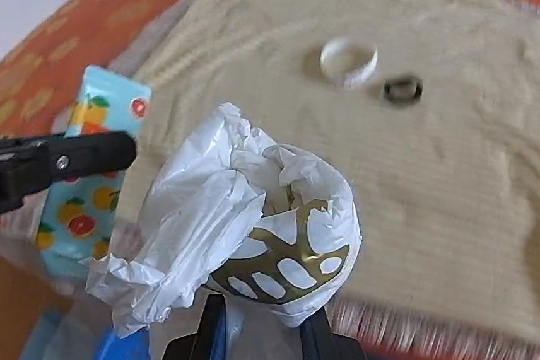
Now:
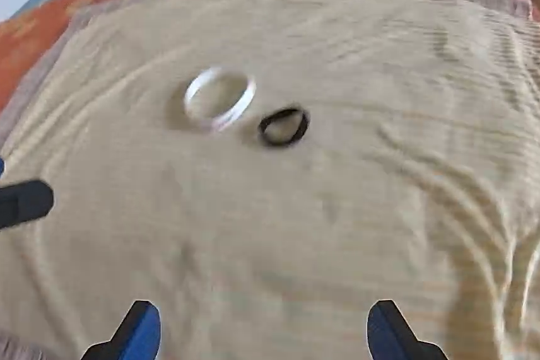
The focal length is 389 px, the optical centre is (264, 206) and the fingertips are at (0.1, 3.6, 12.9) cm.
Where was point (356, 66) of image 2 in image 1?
[455, 57]
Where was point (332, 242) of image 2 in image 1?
[441, 176]
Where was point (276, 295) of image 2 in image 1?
[399, 204]
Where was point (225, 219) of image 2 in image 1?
[357, 149]
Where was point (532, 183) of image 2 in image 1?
out of view
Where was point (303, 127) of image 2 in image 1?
[418, 94]
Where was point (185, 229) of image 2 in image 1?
[325, 152]
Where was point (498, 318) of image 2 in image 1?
out of view
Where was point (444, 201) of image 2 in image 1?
[523, 160]
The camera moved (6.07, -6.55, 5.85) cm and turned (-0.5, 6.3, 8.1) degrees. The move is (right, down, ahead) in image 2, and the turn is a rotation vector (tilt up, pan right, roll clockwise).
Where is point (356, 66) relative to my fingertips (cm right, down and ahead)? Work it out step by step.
In image 1: (455, 57)
Lens distortion: too large to triangulate
Depth ≈ 32.0 cm
Right of the camera ≈ 8.2 cm
Down from the camera ≈ -12.3 cm
Offset = (right, down, depth) - fingertips = (8.2, -12.3, 32.0) - (0.1, 3.6, 12.9) = (8.1, -15.9, 19.1) cm
Is that point where the fingertips would close? no
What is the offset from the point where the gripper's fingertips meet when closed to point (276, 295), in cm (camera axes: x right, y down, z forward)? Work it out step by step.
In image 1: (399, 204)
Lens distortion: small
Without the rotation = (399, 204) rotated by (0.5, -6.3, -8.1) degrees = (351, 185)
Parallax in y = 185 - 295 = -110 px
Pixels from centre = 185 - 206 = -21 px
Depth = (focal length * move down - pixels from centre * move ahead) / parallax = (389 * (-6.55) - (-21) * 5.85) / (-110) = (-2547.95 - (-122.85)) / (-110) = -2425.1 / (-110) = 22.0 cm
Right of the camera = (x - centre x) * depth / focal length = (276 - 264) * 22.0 / 389 = 0.7 cm
Down from the camera = (y - centre y) * depth / focal length = (295 - 206) * 22.0 / 389 = 5.0 cm
Offset = (right, down, depth) - fingertips = (0.7, 5.0, 22.0) - (0.1, 3.6, 12.9) = (0.6, 1.4, 9.1) cm
Is that point where the fingertips would close? no
